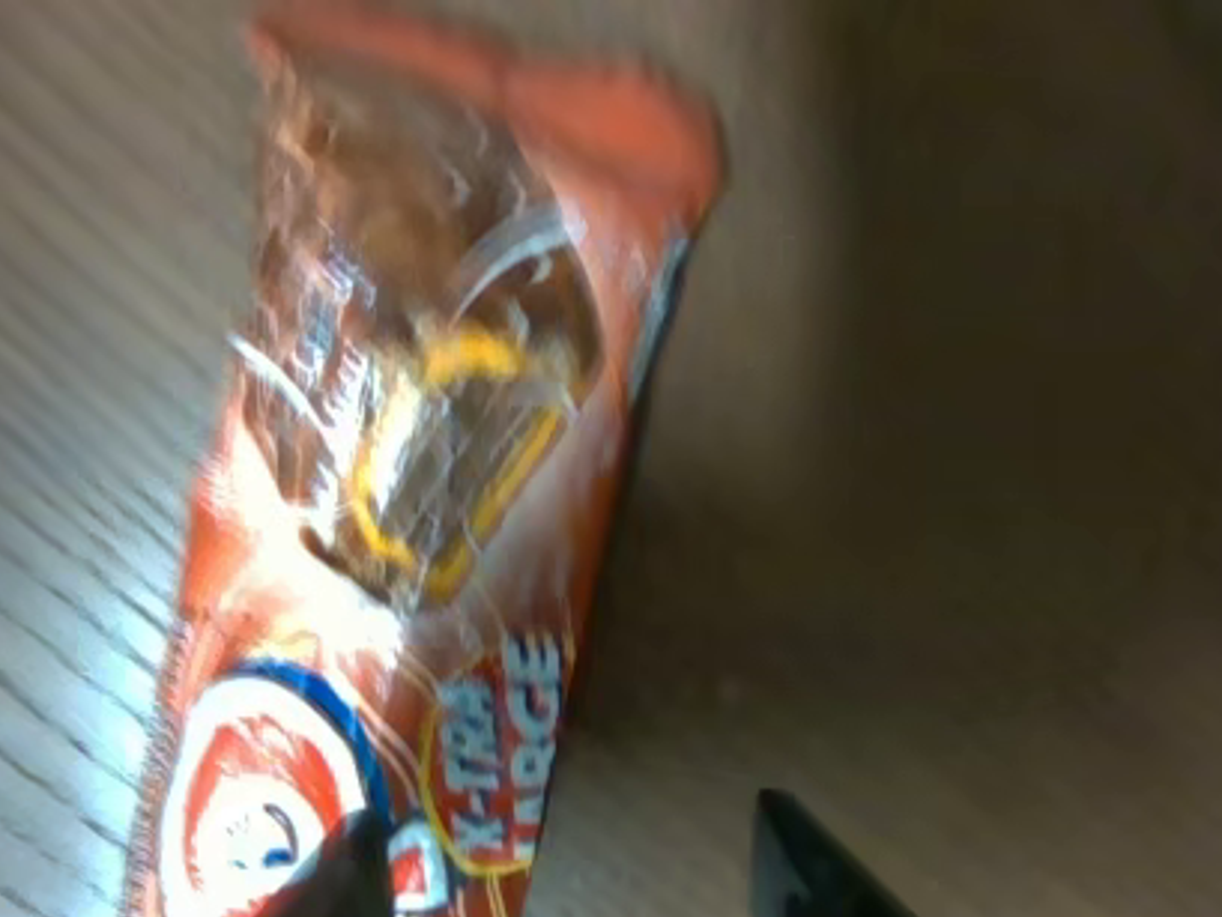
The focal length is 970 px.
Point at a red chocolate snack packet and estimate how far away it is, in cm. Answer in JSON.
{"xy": [485, 189], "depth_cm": 9.9}
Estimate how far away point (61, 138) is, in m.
0.109
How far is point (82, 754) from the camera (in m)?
0.118
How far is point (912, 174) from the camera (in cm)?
11.2
